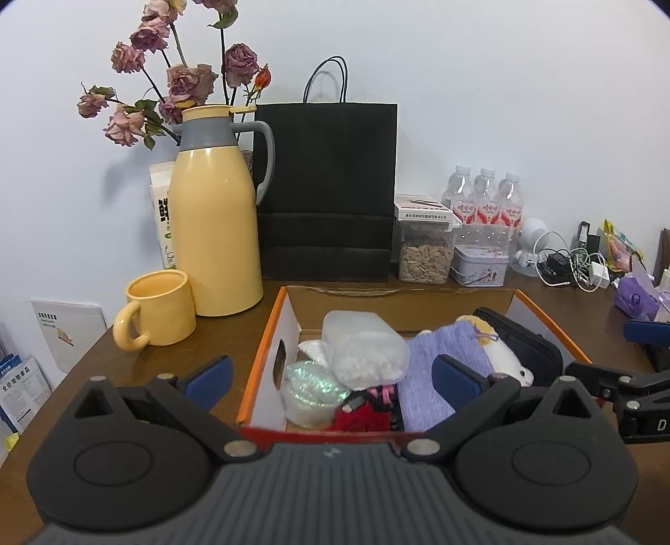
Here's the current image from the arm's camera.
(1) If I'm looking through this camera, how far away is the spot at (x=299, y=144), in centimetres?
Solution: 50.7
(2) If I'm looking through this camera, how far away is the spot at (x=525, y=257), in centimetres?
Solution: 63.6
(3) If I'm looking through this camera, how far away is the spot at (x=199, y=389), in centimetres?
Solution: 10.6
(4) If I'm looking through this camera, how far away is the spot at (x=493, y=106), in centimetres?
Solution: 54.6
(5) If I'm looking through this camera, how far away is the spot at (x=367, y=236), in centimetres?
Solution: 55.5
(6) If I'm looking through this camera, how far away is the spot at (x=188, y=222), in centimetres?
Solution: 39.8
